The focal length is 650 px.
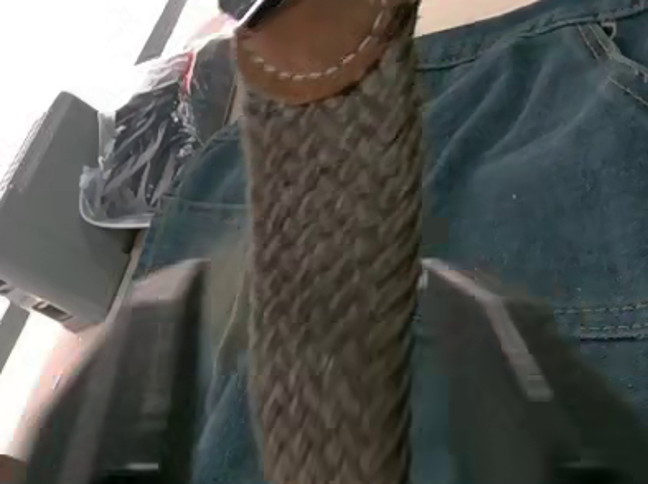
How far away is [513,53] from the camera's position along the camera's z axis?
28.4 cm

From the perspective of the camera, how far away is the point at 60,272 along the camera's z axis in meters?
0.485

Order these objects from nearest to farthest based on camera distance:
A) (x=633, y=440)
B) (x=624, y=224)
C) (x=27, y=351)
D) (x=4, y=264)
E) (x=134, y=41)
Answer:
(x=633, y=440) → (x=624, y=224) → (x=4, y=264) → (x=27, y=351) → (x=134, y=41)

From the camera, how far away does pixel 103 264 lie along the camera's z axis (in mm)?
505

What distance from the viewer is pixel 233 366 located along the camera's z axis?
311 mm

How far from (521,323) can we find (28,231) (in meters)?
0.471

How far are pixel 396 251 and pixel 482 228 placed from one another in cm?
14.7

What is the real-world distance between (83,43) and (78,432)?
882mm

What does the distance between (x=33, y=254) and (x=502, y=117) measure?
1.198 ft

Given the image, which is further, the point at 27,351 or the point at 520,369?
the point at 27,351

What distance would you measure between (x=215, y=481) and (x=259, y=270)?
18.4 centimetres

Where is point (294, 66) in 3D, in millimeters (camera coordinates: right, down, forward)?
(-5, -28, 106)

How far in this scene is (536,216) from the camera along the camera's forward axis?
0.227 meters

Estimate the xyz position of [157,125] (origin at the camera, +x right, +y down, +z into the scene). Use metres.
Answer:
(-0.130, -0.090, 0.498)

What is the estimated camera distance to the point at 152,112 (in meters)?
0.502

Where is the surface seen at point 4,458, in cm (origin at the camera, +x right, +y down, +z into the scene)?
(-22.2, 15.1, 43.1)

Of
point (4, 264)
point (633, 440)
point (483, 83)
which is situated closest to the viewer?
point (633, 440)

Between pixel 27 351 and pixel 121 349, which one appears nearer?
pixel 121 349

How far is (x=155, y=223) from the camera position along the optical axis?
0.452 m

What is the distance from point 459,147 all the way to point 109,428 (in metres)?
0.233

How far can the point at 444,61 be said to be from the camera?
0.316 meters

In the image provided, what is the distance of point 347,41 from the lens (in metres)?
0.103

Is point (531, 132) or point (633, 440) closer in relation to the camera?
point (633, 440)
